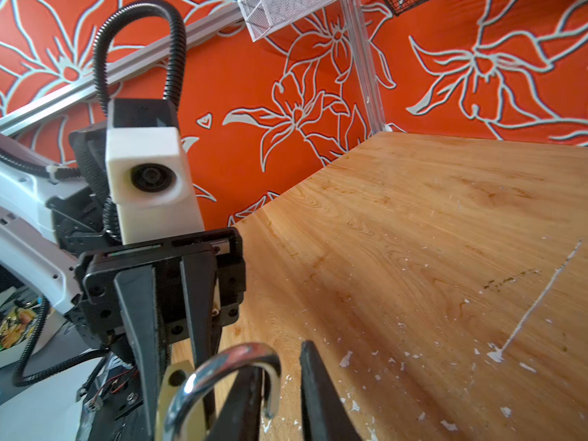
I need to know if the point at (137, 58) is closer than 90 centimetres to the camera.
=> yes
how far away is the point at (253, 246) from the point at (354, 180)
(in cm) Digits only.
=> 28.6
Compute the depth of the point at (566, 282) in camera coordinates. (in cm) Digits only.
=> 26.9
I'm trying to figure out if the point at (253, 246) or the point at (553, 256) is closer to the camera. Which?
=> point at (553, 256)
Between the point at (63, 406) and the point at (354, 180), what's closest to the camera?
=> point at (63, 406)
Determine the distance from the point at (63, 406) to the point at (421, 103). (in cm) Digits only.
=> 95.1
